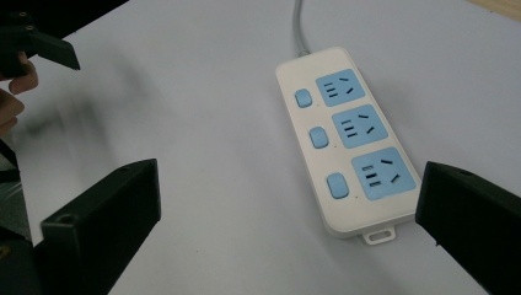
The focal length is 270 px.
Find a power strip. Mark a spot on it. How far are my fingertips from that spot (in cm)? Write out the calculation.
Where the fingertips would meet: pixel (281, 163), depth ≈ 11.2 cm
Power strip: pixel (364, 177), depth ≈ 19.0 cm
Forward = object depth - fingertip depth = 19.0 - 11.2 = 7.8 cm
Right of the fingertips ≈ 6.5 cm
Down from the fingertips ≈ 1.5 cm
Total distance = √(forward² + right² + down²) = √(7.8² + 6.5² + 1.5²) = 10.3 cm
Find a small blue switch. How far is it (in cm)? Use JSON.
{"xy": [339, 188], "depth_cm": 18.9}
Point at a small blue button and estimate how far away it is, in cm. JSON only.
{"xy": [317, 132], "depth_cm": 21.4}
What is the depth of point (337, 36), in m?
0.300
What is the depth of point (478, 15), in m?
0.269
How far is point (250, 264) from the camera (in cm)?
20.7
